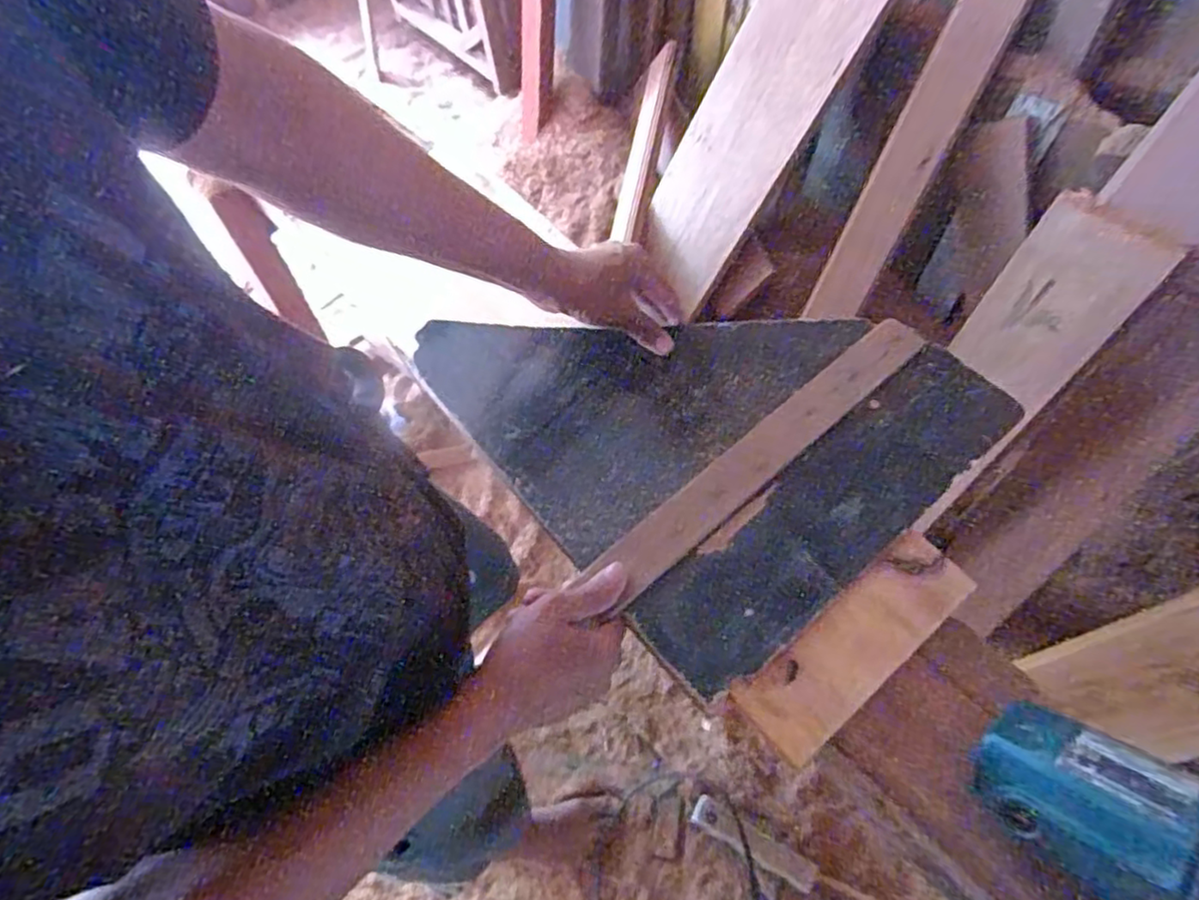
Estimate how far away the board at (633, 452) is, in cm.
57.1
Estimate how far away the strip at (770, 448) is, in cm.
54.1
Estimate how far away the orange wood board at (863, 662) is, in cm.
46.9
